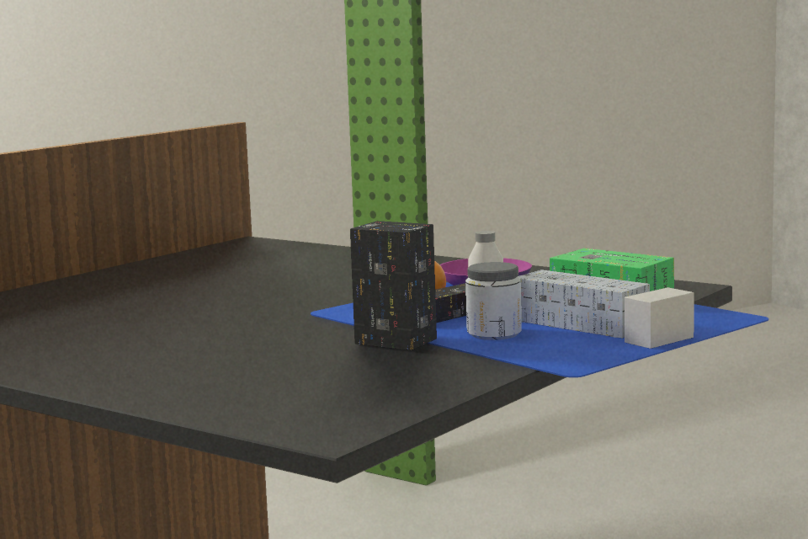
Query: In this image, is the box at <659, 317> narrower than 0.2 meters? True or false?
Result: true
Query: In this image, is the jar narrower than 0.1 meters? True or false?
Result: true
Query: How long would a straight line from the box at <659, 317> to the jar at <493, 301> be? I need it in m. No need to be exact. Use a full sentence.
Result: The box at <659, 317> and the jar at <493, 301> are 0.2 meters apart.
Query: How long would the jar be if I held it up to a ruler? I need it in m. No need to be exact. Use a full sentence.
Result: Lengthwise, the jar comes in at around 0.1 meters.
